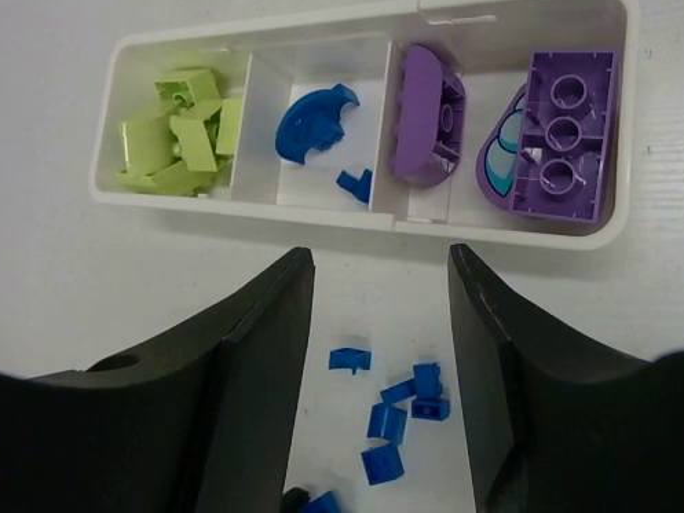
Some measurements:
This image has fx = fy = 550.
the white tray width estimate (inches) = 3.8
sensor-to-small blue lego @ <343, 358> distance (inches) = 10.7
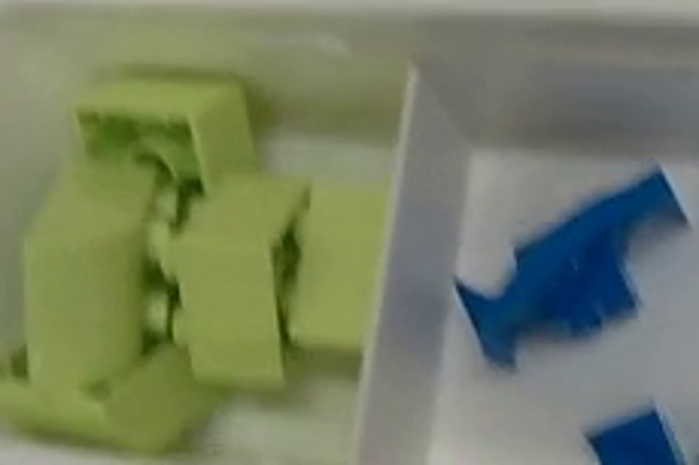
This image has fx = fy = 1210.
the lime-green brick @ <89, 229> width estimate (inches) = 0.9
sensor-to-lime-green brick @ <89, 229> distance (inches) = 8.8
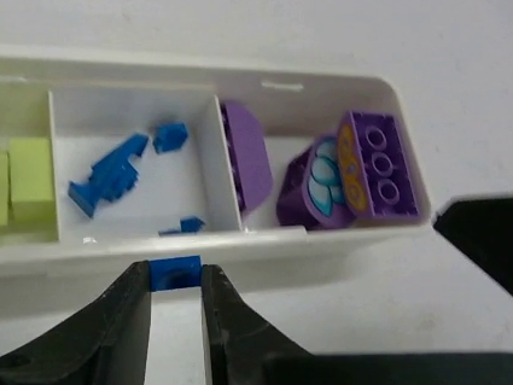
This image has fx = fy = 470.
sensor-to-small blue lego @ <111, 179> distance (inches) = 9.4
